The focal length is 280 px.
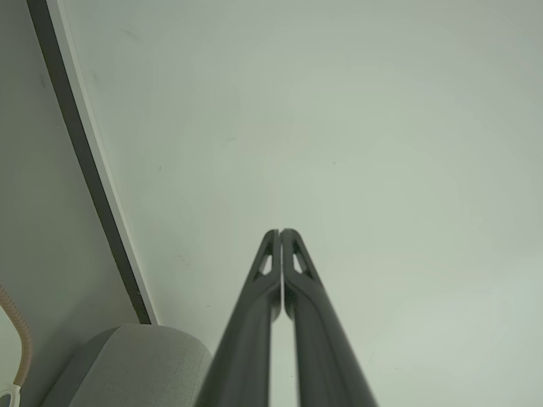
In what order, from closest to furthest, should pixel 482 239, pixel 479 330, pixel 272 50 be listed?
1. pixel 272 50
2. pixel 482 239
3. pixel 479 330

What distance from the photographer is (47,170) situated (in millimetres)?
586

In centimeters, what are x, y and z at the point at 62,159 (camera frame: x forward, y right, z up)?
(62.4, -47.4, 10.1)

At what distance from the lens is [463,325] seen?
87.2 cm

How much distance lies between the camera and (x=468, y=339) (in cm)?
90.3

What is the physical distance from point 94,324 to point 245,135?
0.64 metres

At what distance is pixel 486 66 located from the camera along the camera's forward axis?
52.8cm

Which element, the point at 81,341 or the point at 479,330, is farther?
the point at 479,330

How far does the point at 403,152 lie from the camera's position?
622 mm

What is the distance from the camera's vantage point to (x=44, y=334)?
0.56 m

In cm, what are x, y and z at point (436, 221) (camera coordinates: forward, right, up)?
(69.8, 42.7, -4.8)

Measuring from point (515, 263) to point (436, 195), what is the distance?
34.7 cm

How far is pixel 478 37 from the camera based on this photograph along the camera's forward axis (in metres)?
0.51

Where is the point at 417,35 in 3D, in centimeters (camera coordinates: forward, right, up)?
(51.6, 27.4, 31.6)

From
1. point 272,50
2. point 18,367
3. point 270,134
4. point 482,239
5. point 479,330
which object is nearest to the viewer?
point 18,367

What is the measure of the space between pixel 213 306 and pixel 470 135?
0.85 metres

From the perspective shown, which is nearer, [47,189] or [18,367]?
[18,367]

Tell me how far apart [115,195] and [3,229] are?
0.816 ft

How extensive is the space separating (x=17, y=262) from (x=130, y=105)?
383 millimetres

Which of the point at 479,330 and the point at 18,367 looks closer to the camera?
the point at 18,367

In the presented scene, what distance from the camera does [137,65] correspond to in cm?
56.6

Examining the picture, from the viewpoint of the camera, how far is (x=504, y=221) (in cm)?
68.0

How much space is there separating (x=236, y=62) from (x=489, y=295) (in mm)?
957
